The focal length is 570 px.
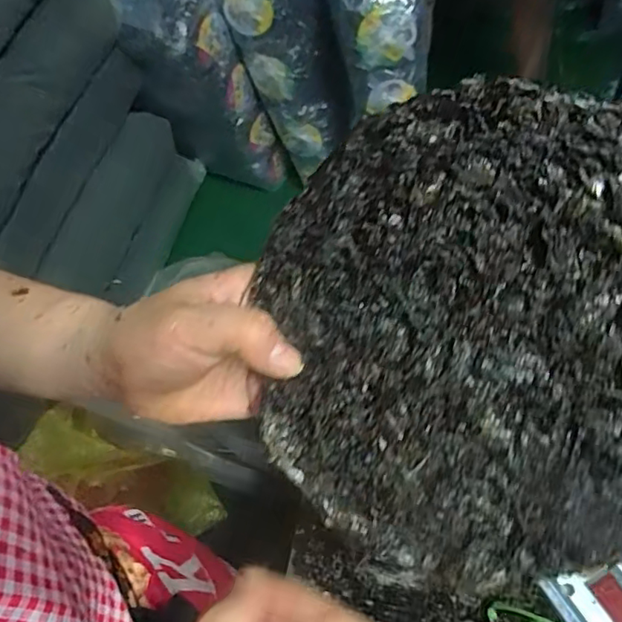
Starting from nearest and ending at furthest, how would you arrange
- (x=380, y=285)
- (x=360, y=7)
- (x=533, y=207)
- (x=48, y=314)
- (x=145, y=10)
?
(x=533, y=207), (x=380, y=285), (x=48, y=314), (x=360, y=7), (x=145, y=10)

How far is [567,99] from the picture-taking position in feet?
0.710

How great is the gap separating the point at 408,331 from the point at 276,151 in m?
1.844

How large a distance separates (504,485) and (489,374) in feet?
0.164

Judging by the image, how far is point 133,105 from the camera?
1.793m

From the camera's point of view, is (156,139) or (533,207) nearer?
(533,207)

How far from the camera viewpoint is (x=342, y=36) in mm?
1408

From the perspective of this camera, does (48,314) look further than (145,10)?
No

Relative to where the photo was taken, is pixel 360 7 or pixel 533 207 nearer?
pixel 533 207

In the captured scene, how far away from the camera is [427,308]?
23.9cm

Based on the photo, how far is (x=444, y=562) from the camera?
0.808 ft

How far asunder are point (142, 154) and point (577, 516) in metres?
1.791

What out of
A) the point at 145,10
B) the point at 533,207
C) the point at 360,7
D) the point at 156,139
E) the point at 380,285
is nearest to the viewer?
the point at 533,207

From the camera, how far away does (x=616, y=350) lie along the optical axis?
0.217m

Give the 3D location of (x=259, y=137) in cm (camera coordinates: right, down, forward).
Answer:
(-16.2, -55.6, 191.3)

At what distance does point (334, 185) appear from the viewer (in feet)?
0.814

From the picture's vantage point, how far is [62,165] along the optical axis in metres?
1.557

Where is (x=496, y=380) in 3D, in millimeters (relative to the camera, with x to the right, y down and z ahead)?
(79, 29, 234)

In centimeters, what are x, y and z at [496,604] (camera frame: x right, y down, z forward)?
(21.4, 33.6, 61.4)

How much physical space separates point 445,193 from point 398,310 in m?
0.051

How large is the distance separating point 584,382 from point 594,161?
0.085 metres

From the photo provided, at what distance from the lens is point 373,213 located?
24.5cm

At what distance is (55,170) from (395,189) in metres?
1.474
